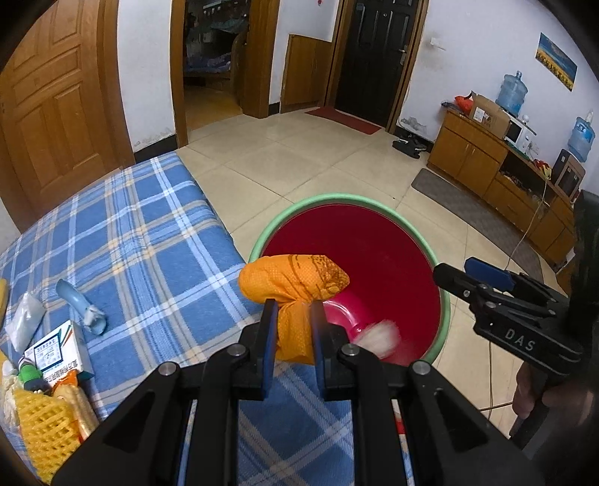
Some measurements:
| pixel (419, 120) to pixel (363, 91) dist (centimetres) | 75.3 |
| crumpled orange cloth in view | Yes. |
